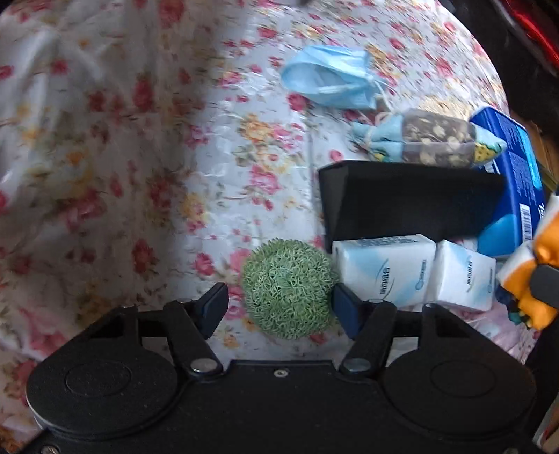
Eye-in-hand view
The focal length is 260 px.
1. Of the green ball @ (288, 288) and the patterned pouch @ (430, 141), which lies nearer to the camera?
green ball
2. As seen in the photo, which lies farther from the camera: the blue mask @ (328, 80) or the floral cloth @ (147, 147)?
blue mask
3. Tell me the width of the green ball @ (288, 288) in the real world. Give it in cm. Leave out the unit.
5.1
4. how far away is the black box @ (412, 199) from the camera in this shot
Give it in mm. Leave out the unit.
159
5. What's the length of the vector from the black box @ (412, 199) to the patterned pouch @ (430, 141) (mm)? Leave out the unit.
48
